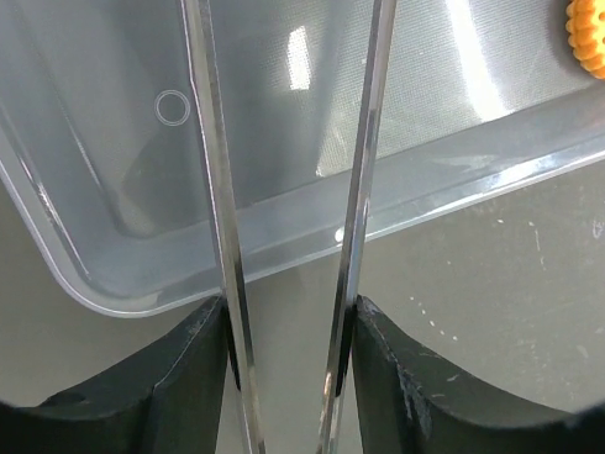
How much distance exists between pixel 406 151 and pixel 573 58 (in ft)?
0.20

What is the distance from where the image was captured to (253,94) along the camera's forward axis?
154 millimetres

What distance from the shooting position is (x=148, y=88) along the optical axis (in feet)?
0.49

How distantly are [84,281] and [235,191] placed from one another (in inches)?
2.20

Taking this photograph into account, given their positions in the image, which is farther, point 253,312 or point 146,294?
point 253,312

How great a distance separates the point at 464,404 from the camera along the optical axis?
7.0 cm

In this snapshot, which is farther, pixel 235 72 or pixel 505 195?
pixel 505 195

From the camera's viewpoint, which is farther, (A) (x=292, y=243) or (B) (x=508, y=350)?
(B) (x=508, y=350)

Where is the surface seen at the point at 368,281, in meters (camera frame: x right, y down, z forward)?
(0.024, 0.020, 0.179)

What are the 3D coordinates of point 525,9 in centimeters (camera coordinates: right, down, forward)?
(7.1, -6.9, 15.8)

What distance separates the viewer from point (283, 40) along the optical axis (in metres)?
0.15

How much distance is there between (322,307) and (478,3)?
0.373ft

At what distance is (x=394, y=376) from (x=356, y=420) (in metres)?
0.12

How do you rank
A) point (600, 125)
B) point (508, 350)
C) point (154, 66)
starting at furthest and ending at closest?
point (508, 350) > point (600, 125) > point (154, 66)

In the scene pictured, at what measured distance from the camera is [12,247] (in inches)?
6.17

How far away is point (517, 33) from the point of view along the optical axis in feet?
0.52

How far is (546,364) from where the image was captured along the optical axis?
0.657 ft

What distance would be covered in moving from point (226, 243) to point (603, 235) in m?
0.14

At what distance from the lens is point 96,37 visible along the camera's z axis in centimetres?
14.3

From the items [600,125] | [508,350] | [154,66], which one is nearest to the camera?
[154,66]

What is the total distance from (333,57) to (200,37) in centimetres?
4.2

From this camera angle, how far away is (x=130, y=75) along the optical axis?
147 millimetres

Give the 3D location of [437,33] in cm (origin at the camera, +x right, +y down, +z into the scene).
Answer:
(4.3, -6.1, 15.6)
